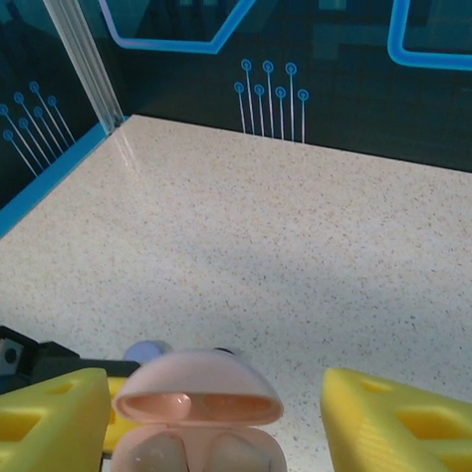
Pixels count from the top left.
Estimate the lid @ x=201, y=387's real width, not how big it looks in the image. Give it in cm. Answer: approximately 2.0 cm
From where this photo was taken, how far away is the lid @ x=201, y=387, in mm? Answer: approximately 102 mm
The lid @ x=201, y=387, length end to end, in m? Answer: approximately 0.041 m
